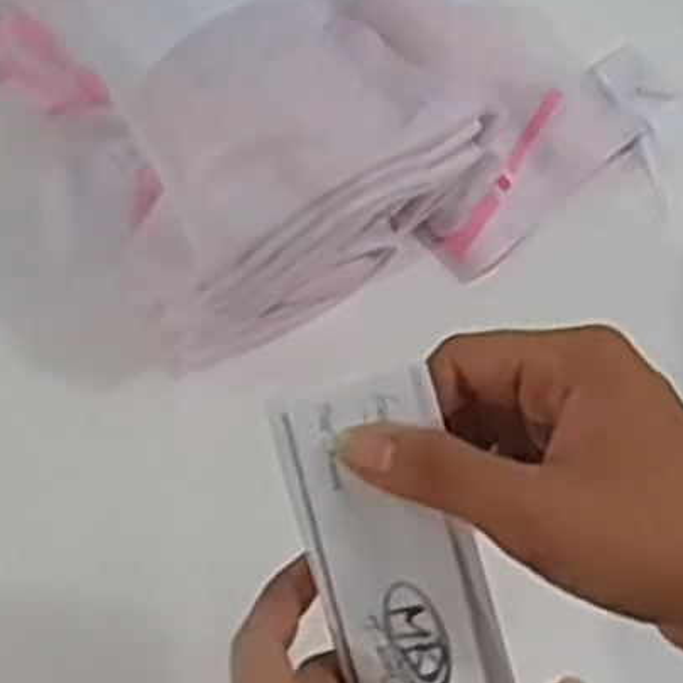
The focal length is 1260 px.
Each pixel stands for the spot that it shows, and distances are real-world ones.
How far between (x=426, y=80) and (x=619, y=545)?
1.079ft

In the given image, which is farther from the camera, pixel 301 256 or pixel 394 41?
pixel 394 41

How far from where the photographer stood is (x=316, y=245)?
543 mm

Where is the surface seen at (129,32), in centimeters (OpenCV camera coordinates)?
(-9.9, -14.4, 57.6)

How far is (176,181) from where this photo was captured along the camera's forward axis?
0.573 meters

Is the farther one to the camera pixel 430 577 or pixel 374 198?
pixel 374 198

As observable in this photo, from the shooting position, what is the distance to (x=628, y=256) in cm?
65.5

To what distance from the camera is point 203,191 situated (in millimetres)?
565

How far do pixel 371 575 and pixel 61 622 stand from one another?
0.258 meters

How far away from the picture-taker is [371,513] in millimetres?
390

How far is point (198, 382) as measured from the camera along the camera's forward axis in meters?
0.639

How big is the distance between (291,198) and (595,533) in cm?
24.0

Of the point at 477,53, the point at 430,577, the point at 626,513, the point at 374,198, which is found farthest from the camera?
the point at 477,53

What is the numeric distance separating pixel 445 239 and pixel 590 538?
309 mm

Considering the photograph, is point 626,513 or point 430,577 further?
point 430,577

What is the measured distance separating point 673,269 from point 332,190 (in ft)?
0.703

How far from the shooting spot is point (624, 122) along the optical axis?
68.5cm

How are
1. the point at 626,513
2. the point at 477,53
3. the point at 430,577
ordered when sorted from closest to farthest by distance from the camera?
the point at 626,513 → the point at 430,577 → the point at 477,53

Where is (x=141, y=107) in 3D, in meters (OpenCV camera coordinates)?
(-0.094, -0.109, 0.579)

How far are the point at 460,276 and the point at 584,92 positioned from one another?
13.5cm

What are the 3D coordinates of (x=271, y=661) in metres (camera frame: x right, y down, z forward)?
(-0.021, 0.095, 0.379)

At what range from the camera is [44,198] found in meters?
0.676

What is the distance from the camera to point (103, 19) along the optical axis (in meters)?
0.581
